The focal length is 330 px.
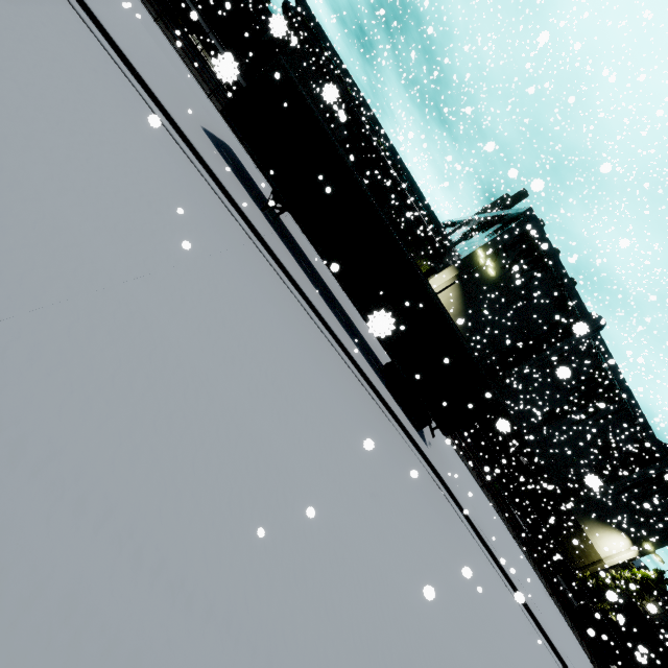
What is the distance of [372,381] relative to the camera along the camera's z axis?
1237cm

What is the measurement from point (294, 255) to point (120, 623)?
39.9 feet

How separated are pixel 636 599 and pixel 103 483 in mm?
53663

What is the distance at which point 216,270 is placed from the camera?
7.10m

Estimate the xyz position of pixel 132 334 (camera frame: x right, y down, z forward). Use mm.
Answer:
(-2461, 6, 4070)

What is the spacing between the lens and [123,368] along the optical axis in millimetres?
3682

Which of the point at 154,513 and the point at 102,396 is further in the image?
the point at 102,396

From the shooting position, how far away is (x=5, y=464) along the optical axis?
238cm

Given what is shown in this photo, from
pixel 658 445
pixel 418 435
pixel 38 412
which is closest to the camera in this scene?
pixel 38 412

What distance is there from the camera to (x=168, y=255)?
5.82 metres

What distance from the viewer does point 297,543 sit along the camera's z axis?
451cm

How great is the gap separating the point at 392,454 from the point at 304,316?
16.9 feet

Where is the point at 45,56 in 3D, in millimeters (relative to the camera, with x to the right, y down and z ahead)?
(-5238, -5030, 6062)

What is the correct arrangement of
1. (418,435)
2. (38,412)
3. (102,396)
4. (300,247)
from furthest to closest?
(300,247)
(418,435)
(102,396)
(38,412)

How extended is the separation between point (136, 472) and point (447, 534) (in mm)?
10504

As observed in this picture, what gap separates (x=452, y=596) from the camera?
8078 mm

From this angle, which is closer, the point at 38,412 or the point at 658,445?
the point at 38,412

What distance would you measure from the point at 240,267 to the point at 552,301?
32990mm

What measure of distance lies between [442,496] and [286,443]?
975 centimetres

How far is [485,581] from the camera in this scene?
37.0ft

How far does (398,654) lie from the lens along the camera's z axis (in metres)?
4.99

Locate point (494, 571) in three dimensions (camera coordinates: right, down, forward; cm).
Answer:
(628, 931, 1309)

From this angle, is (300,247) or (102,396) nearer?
(102,396)
